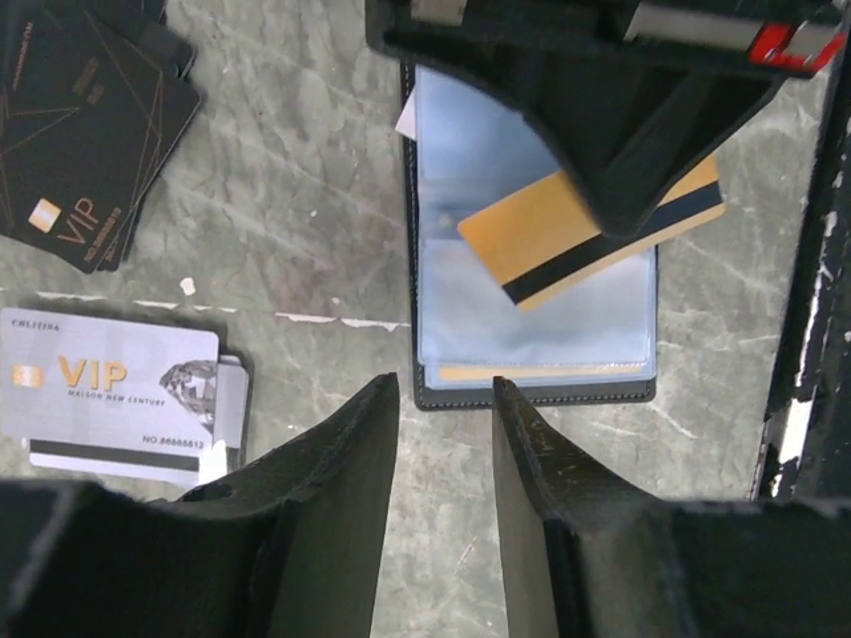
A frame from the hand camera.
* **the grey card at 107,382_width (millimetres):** 53
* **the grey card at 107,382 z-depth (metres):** 0.232
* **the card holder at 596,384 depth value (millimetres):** 251
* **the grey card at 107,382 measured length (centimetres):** 8.6
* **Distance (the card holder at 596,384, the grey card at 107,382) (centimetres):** 20.4
